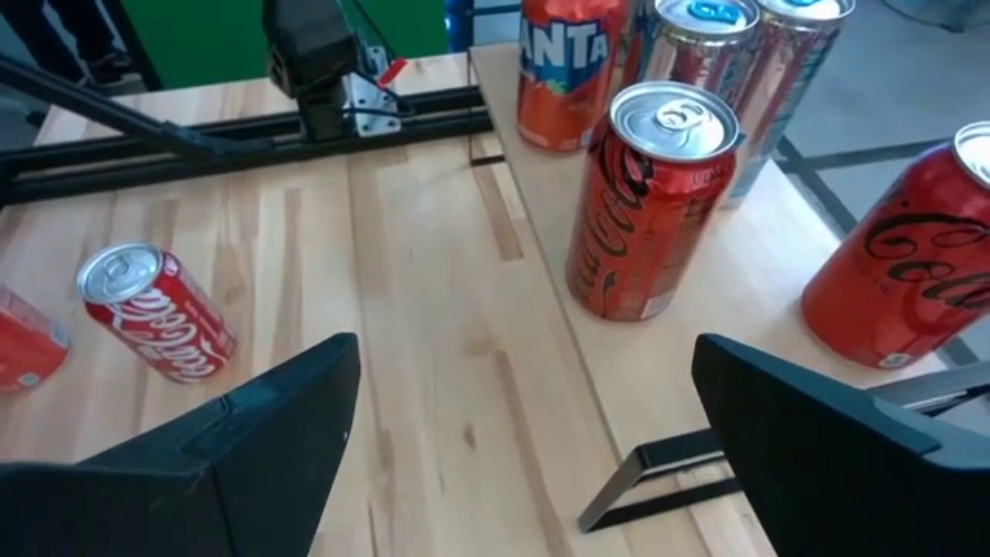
how much left or right till im lined up with the red cola can at (661,149)
Use centimeters. -> 5.7cm to the right
find the forward offset of the red cola can at (661,149) from the fingertips along the gripper's pointing direction
Use centimeters. -> 11.1cm
